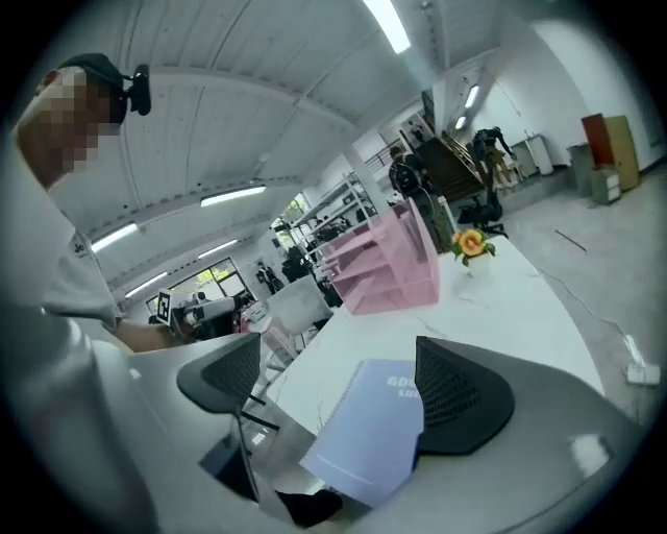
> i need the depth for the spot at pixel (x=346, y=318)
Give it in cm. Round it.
Maybe 59 centimetres.
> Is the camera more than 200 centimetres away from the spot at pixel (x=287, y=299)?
Nope.
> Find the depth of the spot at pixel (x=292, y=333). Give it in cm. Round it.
Roughly 119 centimetres.
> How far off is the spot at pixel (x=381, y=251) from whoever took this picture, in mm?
Close to 412 millimetres.
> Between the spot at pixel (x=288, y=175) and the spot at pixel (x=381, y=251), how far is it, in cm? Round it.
Best guess: 383 centimetres.
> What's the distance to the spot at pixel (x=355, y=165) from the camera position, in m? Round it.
About 2.96 metres.
